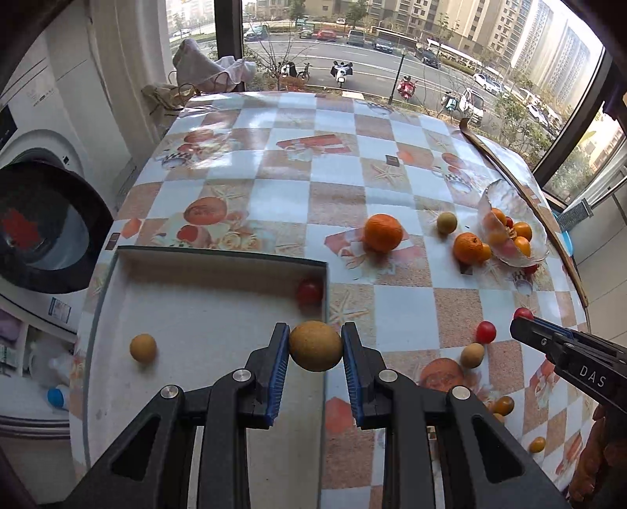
Work out how far the spot at pixel (124, 191) is from the camera's viewpoint. In mm, please.
Answer:
932
Work out how far the spot at pixel (355, 135) is from the camera's viewpoint. In mm, please.
Answer:
333
Work out how far the spot at pixel (328, 408) is from the camera's viewpoint. In mm, please.
Answer:
172
Work out how far the spot at pixel (431, 410) is from the camera's viewpoint. In mm, please.
Answer:
61
Work out how far the spot at pixel (416, 322) is from the camera's viewpoint. In mm, please.
Answer:
210
Work out how far the spot at pixel (464, 286) is from the camera's viewpoint. In mm, please.
Answer:
232
For the log: distance between the spot at pixel (464, 286) and the spot at pixel (416, 322)? In mm, please.
Answer:
80
Please estimate how far the spot at pixel (355, 135) lies from the spot at pixel (431, 410). In mm, please.
Answer:
371
